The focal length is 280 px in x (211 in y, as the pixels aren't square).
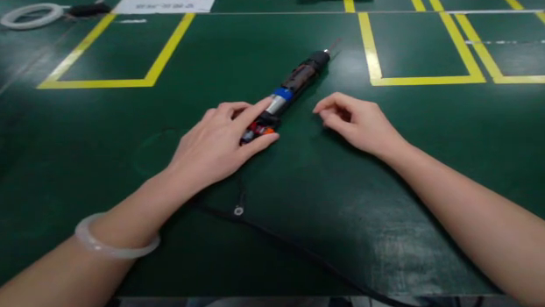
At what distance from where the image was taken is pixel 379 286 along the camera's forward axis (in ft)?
0.973

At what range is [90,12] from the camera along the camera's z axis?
66.0 centimetres

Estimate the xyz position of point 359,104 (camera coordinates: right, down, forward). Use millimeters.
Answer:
(104, -75, 314)

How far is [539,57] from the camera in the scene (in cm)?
37.8

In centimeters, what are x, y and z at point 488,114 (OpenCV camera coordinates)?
(32.0, -7.0, 35.6)

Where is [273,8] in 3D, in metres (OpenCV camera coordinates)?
(-0.003, -0.429, 0.562)

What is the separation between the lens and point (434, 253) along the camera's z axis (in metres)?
0.294

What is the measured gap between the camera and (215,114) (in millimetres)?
361

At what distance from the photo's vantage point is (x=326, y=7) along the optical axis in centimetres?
53.8

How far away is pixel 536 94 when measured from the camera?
1.140ft

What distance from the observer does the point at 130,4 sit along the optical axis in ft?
2.111

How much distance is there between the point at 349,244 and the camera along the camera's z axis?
0.314m

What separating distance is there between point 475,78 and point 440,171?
0.260 m
